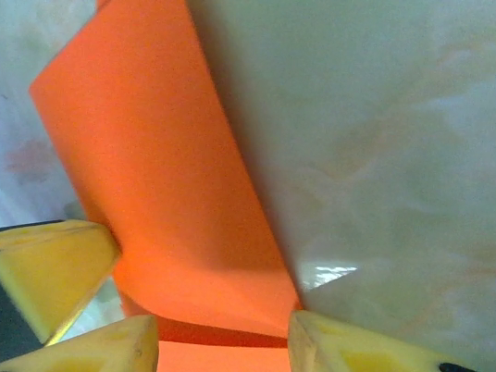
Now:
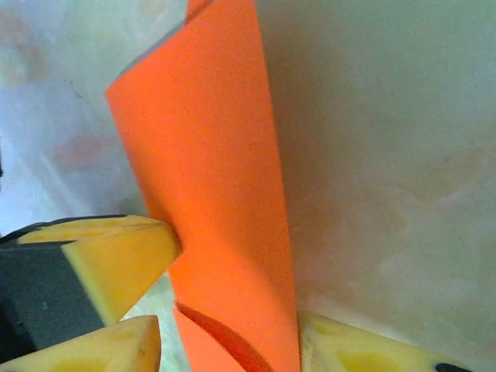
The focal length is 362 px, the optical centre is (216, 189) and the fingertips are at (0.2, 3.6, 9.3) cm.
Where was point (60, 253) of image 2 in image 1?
out of view
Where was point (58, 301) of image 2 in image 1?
out of view
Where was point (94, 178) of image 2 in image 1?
[33, 185]
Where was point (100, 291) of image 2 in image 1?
[30, 302]
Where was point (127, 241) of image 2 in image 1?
[58, 246]
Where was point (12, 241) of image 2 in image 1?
out of view
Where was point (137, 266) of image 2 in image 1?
[71, 272]
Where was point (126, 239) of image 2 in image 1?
[57, 244]
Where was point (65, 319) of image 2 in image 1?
out of view
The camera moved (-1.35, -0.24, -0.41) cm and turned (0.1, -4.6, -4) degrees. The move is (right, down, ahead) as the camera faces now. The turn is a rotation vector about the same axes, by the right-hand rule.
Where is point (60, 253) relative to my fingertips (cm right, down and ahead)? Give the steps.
Same point in image 1: out of view, so can't triangulate
Depth by eye ~ 12.5 cm
Right of the camera = (x - centre x) * depth / focal length = (60 - 216) * 12.5 / 362 = -5.4 cm
Down from the camera = (y - centre y) * depth / focal length = (253 - 189) * 12.5 / 362 = 2.2 cm
Offset = (right, down, depth) - fingertips = (-5.4, 2.2, 12.5) - (0.2, 3.6, 9.3) = (-5.6, -1.4, 3.2) cm
Between the fingers? no
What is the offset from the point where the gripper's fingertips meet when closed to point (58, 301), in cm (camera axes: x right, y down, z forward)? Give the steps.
Same point in image 1: out of view, so can't triangulate
Depth by eye ~ 12.9 cm
Right of the camera = (x - centre x) * depth / focal length = (58 - 216) * 12.9 / 362 = -5.6 cm
Down from the camera = (y - centre y) * depth / focal length = (301 - 189) * 12.9 / 362 = 4.0 cm
Offset = (right, down, depth) - fingertips = (-5.6, 4.0, 12.9) - (0.2, 3.6, 9.3) = (-5.8, 0.4, 3.6) cm
Between the fingers? no
